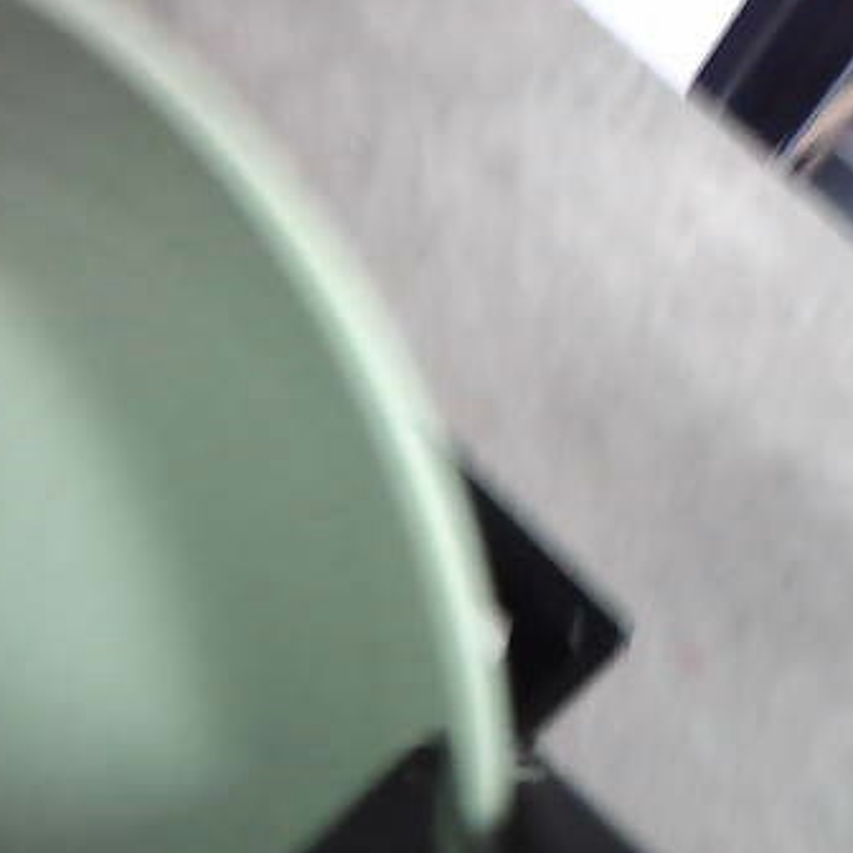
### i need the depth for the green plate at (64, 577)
17.3 centimetres

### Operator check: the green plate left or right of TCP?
left

